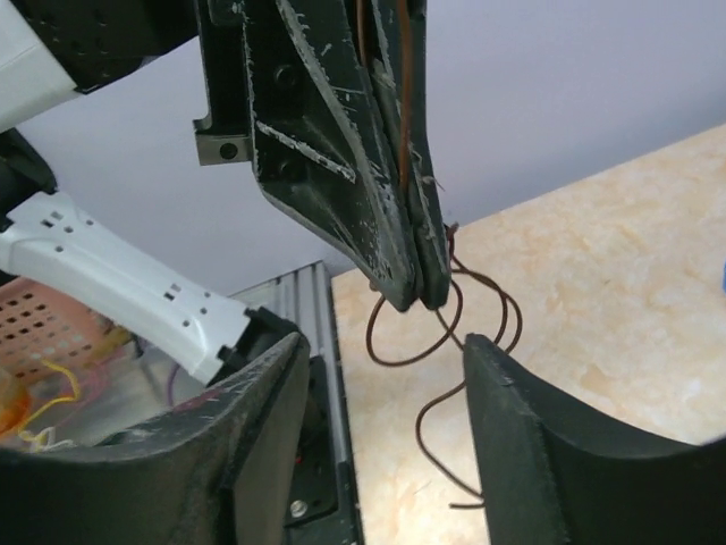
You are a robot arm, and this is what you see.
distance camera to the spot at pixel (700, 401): 38.7 cm
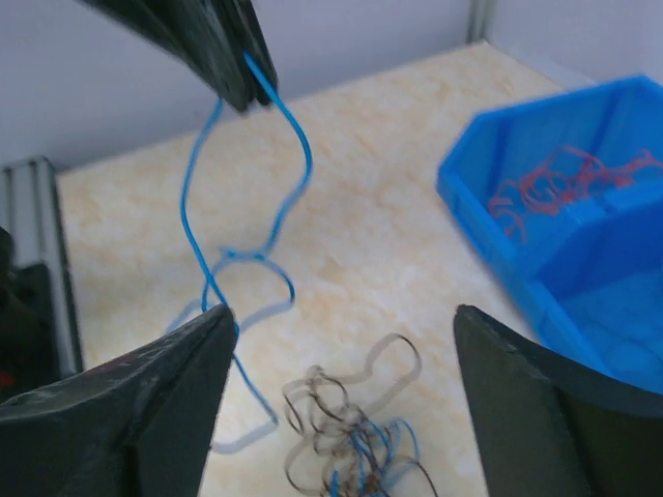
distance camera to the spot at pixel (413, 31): 74.7 cm
